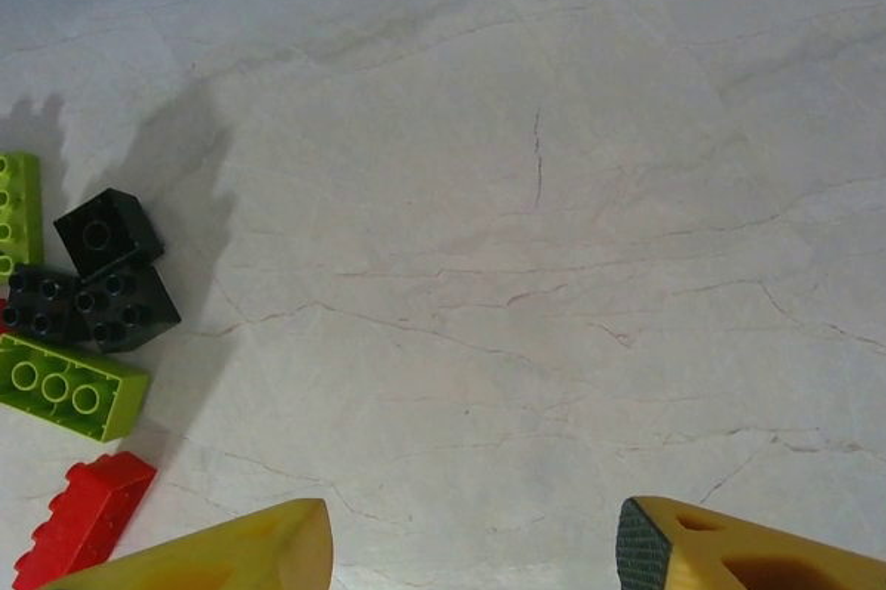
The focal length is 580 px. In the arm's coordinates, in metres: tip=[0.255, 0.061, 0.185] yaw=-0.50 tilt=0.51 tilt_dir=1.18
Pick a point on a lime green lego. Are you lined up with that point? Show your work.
Lime green lego: at (90, 394)
Spot straight below the gripper: (497, 406)
Error right in the picture ~ -0.190 m
Error up in the picture ~ 0.006 m
Picture right, in the arm's axes = (cos(yaw), sin(yaw)) = (cos(-0.50), sin(-0.50)) = (0.878, -0.479)
Picture up, in the arm's axes = (-sin(yaw), cos(yaw)) = (0.479, 0.878)
Move = error right * picture right + error up * picture up = -0.190 * (0.878, -0.479) + 0.006 * (0.479, 0.878) = (-0.164, 0.096) m
Target = tip + move = (0.255, 0.061) + (-0.164, 0.096) = (0.091, 0.157) m
Distance to move = sqrt((-0.164)**2 + 0.096**2) = 0.190 m
Lined up (within 0.02 m)? 0.190 >= 0.02, so no
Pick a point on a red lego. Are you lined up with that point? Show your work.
Red lego: at (99, 500)
Spot straight below the gripper: (497, 406)
Error right in the picture ~ -0.174 m
Error up in the picture ~ -0.038 m
Picture right, in the arm's axes = (cos(yaw), sin(yaw)) = (cos(-0.50), sin(-0.50)) = (0.878, -0.479)
Picture up, in the arm's axes = (-sin(yaw), cos(yaw)) = (0.479, 0.878)
Move = error right * picture right + error up * picture up = -0.174 * (0.878, -0.479) + (-0.038) * (0.479, 0.878) = (-0.171, 0.050) m
Target = tip + move = (0.255, 0.061) + (-0.171, 0.050) = (0.084, 0.111) m
Distance to move = sqrt((-0.171)**2 + 0.050**2) = 0.178 m
Lined up (within 0.02 m)? 0.178 >= 0.02, so no
